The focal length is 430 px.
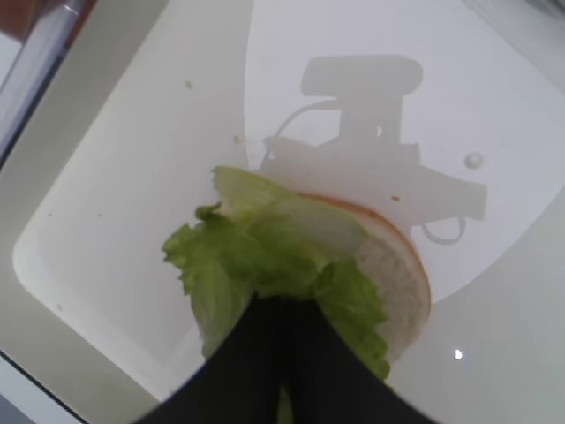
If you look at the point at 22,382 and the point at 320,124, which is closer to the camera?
the point at 320,124

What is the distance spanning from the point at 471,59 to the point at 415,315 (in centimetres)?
9.1

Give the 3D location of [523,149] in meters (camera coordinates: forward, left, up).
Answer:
(0.147, -0.080, 0.017)

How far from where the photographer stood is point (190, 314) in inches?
7.33

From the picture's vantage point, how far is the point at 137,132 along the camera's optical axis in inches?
6.64

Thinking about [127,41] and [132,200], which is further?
[132,200]

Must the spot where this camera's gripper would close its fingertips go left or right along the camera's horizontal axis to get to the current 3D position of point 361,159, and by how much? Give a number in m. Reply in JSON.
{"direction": "right", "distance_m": 0.028}

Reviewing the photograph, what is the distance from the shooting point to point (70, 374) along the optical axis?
189mm

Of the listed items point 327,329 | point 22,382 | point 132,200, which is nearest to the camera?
point 327,329

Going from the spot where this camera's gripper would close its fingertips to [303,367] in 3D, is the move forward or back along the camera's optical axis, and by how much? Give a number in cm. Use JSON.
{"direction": "back", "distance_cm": 4.0}

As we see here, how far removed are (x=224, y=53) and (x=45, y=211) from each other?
4.06 inches

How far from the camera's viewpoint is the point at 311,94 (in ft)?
0.505

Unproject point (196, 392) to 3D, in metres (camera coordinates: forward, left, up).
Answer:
(0.069, 0.014, -0.031)

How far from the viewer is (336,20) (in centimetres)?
14.6

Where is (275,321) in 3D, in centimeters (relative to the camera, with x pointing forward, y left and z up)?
(9.6, 0.2, -2.7)

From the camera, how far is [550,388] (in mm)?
168

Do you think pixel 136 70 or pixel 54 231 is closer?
pixel 136 70

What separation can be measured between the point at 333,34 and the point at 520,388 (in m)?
0.152

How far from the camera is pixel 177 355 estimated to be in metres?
0.193

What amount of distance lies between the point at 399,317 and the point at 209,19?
126mm

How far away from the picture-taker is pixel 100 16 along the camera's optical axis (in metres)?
0.140

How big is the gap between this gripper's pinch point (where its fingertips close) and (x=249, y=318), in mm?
26

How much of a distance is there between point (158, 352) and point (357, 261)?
105mm

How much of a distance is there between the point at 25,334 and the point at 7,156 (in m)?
0.082

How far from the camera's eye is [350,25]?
0.146 metres

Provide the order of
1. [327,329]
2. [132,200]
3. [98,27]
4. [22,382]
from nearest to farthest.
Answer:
[327,329], [98,27], [132,200], [22,382]

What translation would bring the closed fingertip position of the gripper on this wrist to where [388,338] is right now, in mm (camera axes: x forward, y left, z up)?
(40, -38, -19)
